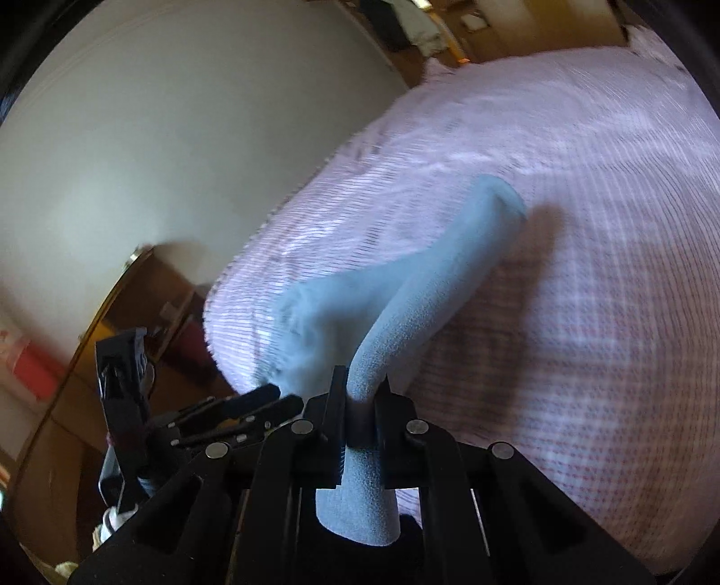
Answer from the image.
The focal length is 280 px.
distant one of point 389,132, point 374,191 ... point 389,132
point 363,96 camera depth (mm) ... 2367
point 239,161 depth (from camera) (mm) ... 1647
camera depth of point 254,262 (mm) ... 530
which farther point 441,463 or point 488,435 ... point 488,435
